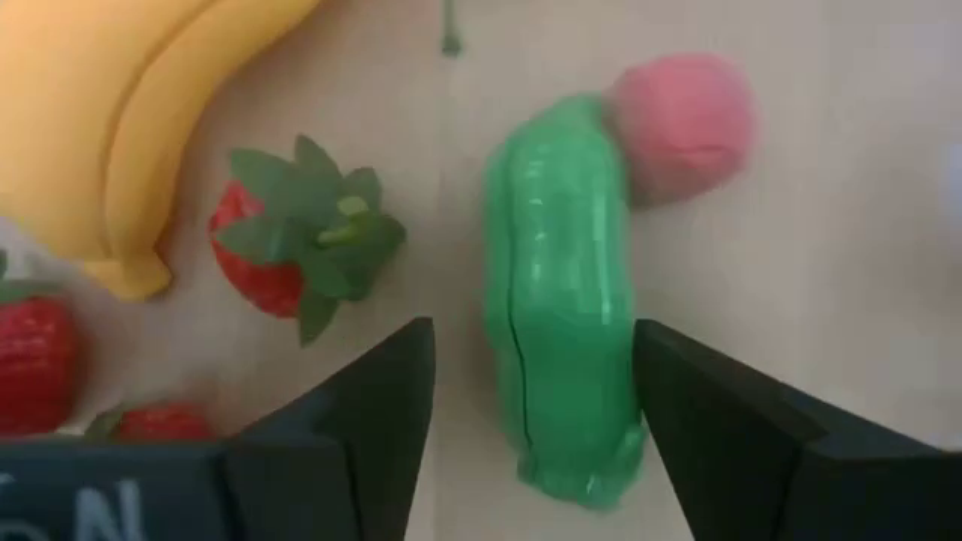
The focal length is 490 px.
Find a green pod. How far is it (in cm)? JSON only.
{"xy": [559, 316], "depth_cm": 9.6}
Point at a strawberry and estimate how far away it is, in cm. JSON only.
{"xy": [305, 239], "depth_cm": 9.1}
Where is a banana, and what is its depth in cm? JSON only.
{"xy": [117, 65], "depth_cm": 8.7}
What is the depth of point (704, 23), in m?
0.123
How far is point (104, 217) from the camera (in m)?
0.095
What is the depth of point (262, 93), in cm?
11.7
